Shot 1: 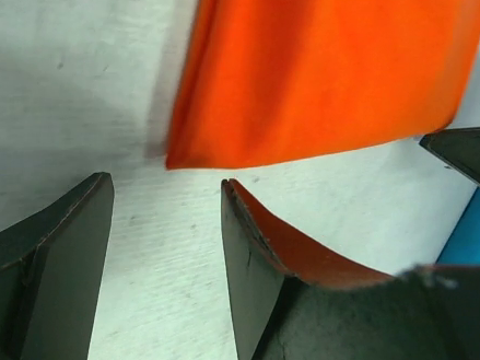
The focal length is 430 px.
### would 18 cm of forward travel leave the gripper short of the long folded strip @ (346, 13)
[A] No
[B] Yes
[A] No

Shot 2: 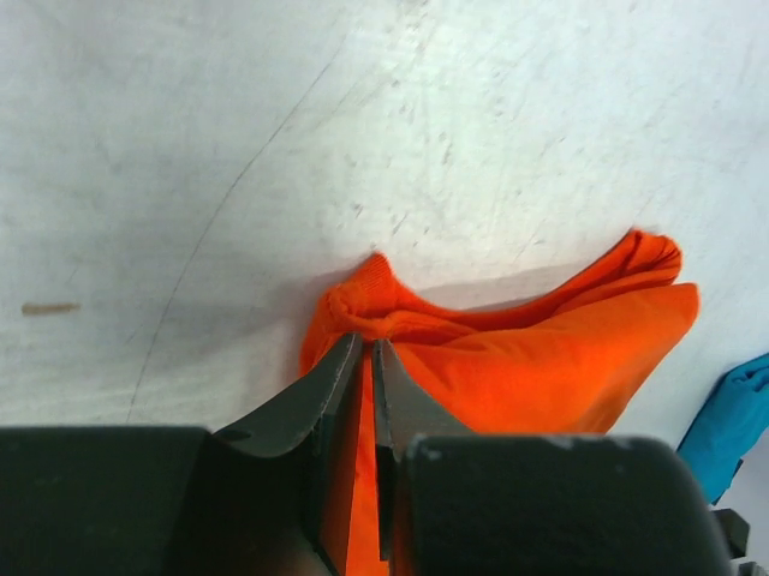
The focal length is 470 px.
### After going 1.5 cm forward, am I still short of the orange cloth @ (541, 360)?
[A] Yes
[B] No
[A] Yes

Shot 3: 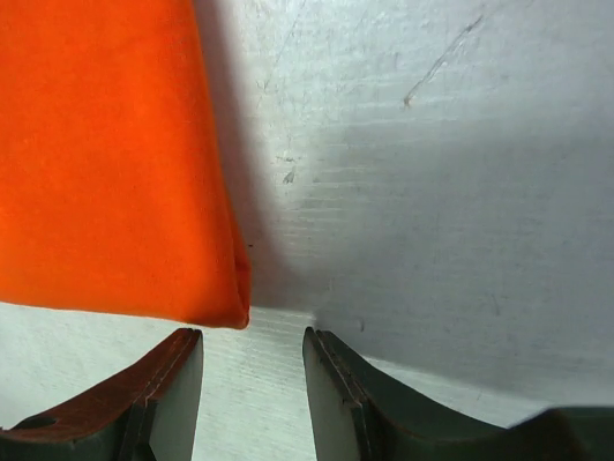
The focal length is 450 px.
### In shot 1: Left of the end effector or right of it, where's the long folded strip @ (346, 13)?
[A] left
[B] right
[B] right

